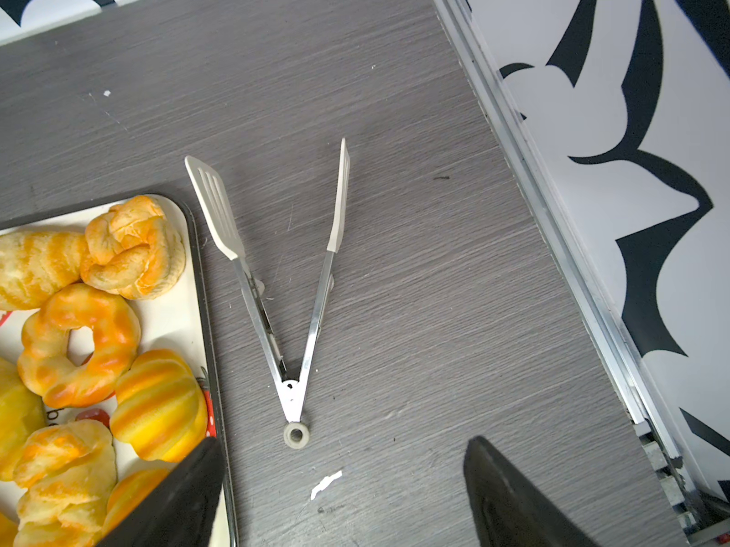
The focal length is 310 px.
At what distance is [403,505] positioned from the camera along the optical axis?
0.275 metres

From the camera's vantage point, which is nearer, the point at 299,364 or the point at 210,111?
the point at 299,364

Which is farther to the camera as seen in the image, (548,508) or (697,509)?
(697,509)

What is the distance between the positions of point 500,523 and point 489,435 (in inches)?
9.51

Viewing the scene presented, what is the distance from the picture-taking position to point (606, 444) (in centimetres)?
29.2

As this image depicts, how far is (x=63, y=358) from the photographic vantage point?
270mm

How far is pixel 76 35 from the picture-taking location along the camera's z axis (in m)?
0.350

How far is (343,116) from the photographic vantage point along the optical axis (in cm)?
34.4

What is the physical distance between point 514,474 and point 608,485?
0.305 metres

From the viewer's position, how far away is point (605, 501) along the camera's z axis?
0.283m

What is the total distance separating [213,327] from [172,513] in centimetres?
25.5

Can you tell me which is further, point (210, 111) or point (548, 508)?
point (210, 111)

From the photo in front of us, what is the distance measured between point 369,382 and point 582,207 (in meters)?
0.295

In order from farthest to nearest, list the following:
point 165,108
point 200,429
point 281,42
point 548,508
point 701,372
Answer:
point 281,42, point 165,108, point 701,372, point 200,429, point 548,508

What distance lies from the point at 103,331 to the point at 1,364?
0.340ft

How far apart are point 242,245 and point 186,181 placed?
10.8 centimetres

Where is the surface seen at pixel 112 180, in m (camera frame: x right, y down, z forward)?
(-0.277, -0.096, 0.319)

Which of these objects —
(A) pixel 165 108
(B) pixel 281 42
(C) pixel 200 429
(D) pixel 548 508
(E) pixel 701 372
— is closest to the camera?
(D) pixel 548 508

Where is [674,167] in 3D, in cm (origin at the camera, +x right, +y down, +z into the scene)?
(24.5, -7.9, 26.4)

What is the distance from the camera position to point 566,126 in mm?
343

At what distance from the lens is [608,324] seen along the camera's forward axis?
1.188ft

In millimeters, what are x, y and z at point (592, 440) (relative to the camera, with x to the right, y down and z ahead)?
(205, 142, 292)

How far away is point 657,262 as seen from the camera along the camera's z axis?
301 millimetres
